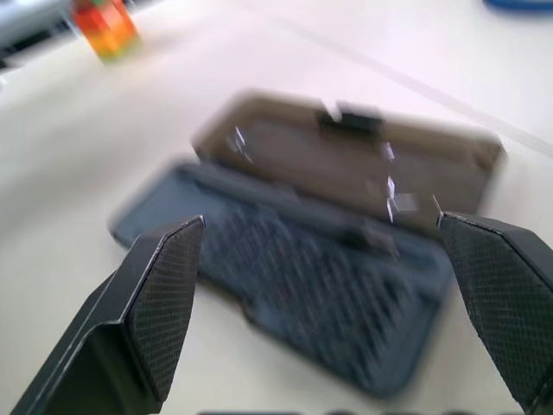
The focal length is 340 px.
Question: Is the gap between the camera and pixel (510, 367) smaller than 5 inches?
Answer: Yes.

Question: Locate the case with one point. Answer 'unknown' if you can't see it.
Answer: (320, 233)

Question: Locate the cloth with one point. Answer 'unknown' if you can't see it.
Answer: unknown

